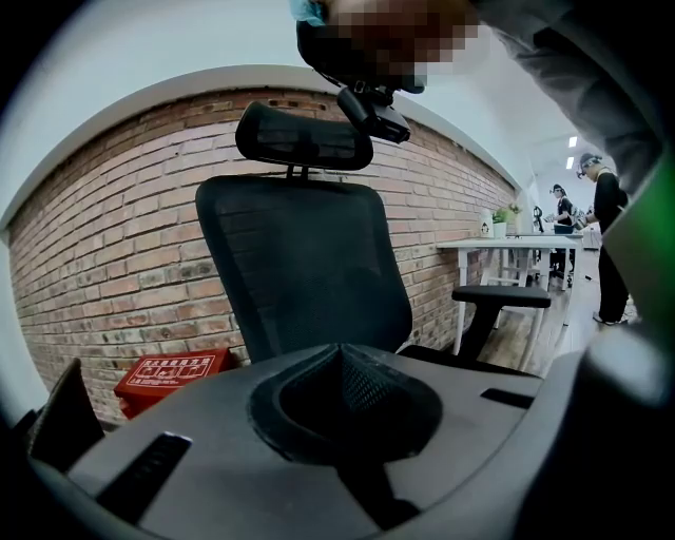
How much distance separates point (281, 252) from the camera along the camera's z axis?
334mm

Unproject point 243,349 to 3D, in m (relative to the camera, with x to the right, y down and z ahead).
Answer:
(-0.324, 0.290, 0.469)

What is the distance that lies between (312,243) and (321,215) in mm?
79

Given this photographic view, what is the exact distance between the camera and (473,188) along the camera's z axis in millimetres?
984

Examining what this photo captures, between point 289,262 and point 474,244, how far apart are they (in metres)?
0.860

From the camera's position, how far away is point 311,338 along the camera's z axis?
32.2 cm

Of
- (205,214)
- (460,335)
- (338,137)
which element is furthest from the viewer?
(460,335)

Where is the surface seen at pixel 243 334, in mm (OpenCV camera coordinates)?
(-176, 130, 262)

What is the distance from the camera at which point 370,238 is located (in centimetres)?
45.2

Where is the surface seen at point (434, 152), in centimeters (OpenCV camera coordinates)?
(60.4, -70.9, 77.2)

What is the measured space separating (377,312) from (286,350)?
0.811 feet

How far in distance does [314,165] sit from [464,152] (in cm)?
143.2

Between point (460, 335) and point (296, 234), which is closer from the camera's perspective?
point (296, 234)

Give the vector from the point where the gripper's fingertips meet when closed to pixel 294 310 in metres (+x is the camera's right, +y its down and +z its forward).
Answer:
(-0.096, 0.040, 0.211)

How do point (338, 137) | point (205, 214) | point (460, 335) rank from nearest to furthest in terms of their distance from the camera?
point (205, 214), point (338, 137), point (460, 335)

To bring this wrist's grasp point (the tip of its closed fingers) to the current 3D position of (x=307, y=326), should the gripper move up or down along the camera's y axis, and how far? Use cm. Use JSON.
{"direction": "down", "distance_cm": 7.5}

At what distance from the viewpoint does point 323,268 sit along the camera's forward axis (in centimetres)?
37.0

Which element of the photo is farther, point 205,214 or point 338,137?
point 338,137

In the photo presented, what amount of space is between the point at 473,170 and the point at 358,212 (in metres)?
1.426

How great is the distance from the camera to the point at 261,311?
0.950 feet

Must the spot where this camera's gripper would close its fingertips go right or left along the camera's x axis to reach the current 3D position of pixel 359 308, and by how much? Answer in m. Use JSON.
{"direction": "right", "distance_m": 0.049}

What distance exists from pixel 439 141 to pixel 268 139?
3.697 feet

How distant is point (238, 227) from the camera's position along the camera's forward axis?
0.300m

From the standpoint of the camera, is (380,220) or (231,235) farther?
(380,220)

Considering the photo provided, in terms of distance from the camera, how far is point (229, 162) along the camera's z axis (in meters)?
0.424

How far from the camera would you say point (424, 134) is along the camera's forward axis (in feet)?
2.431

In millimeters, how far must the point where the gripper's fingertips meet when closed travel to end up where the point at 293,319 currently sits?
235
